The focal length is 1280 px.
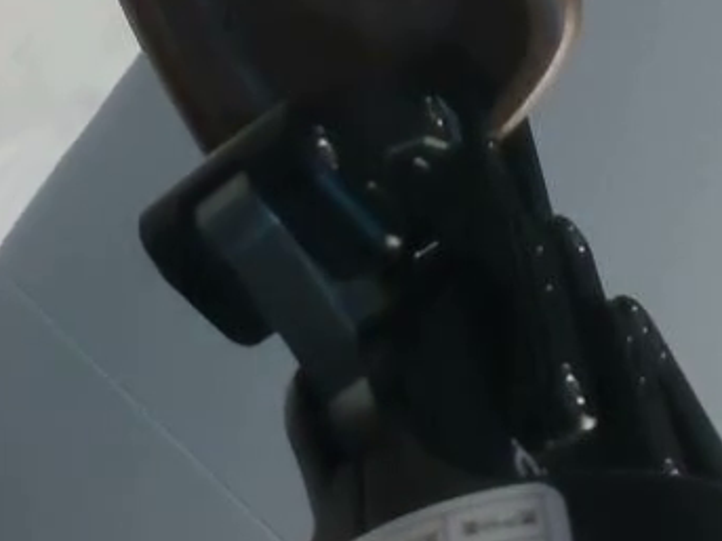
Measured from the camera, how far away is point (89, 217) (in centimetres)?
149.6

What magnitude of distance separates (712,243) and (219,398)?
1.917 feet

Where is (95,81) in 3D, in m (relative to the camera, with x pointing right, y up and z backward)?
(-0.166, 0.119, -0.797)

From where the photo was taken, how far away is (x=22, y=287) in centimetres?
152.8

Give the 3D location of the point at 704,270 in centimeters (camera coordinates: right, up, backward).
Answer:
(36.4, 0.0, -139.0)

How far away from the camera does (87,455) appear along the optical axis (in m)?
1.558

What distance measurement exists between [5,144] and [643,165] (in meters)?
0.811

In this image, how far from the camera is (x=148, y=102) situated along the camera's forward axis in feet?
4.771

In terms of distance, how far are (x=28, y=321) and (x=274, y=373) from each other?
31.1cm

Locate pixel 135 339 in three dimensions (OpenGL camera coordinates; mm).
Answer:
(-270, -83, -1518)

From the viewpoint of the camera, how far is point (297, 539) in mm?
1527

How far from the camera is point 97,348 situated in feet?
5.013

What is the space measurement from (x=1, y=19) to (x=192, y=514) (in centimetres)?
101.6

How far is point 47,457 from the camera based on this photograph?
1.569 m

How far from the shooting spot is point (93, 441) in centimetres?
155.3

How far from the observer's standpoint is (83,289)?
1.516m
